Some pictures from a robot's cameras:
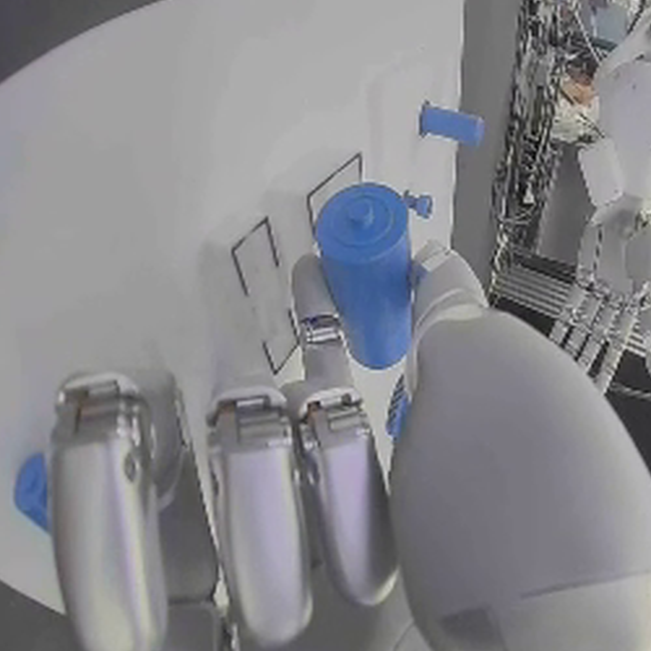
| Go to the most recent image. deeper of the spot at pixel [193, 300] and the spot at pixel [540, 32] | the spot at pixel [540, 32] |
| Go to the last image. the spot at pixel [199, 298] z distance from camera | 12.1 cm |
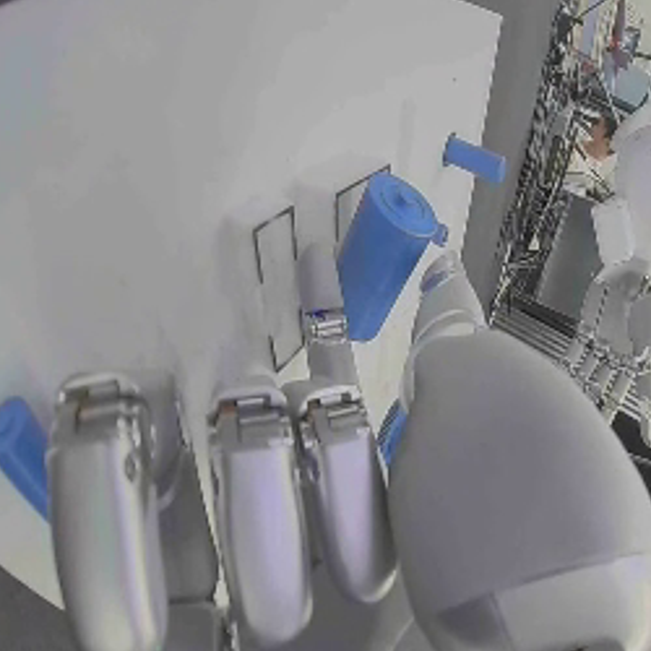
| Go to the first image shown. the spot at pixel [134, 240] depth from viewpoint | 9.7 cm |
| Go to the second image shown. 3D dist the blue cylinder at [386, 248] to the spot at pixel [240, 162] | 6.0 cm |
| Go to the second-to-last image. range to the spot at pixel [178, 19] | 8.6 cm |
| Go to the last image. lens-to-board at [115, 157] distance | 7.9 cm |
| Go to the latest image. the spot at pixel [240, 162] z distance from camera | 10.8 cm |
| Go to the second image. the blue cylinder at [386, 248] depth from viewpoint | 13.4 cm |
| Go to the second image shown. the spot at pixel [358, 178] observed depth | 15.7 cm |
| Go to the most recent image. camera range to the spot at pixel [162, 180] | 9.1 cm |
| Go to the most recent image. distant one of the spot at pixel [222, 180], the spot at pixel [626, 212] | the spot at pixel [626, 212] |
